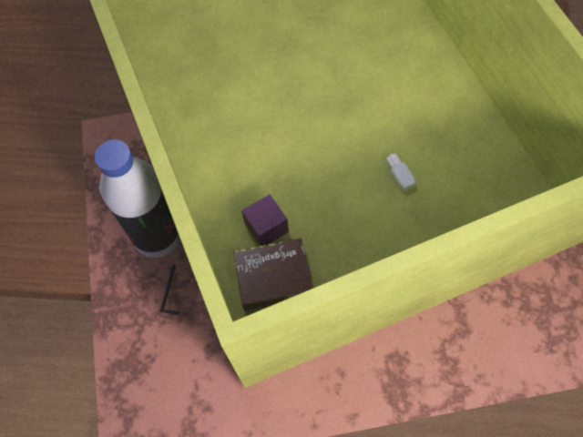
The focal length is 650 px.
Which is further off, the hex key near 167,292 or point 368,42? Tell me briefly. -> Looks like point 368,42.
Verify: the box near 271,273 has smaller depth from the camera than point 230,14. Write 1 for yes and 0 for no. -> 1
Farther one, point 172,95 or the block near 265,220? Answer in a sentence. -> That's point 172,95.
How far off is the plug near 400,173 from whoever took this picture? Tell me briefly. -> Approximately 713mm.
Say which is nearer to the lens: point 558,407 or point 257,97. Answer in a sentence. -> It looks like point 257,97 is nearer.
